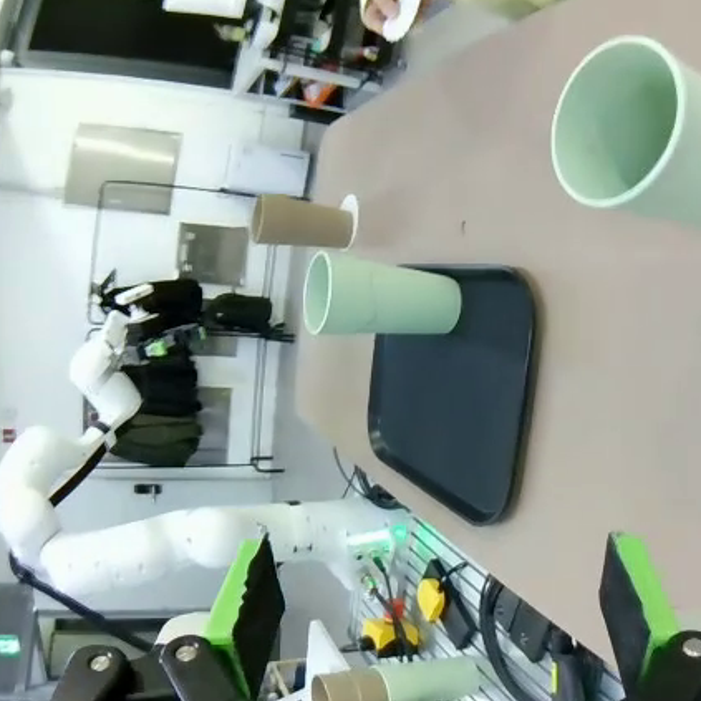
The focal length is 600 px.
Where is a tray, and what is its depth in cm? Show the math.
Pixel: (458, 400)
Edges: (437, 502), (467, 265)
Span in pixels = √((467 − 437)² + (502 − 265)²) = 239 px
Real span ≈ 26.6 cm
Distance from the camera = focal length × real span ÷ span in pixels = 600 × 26.6 ÷ 239 = 66.8 cm
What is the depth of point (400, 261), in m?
0.806
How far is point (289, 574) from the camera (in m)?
4.191
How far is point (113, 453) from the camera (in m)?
3.810
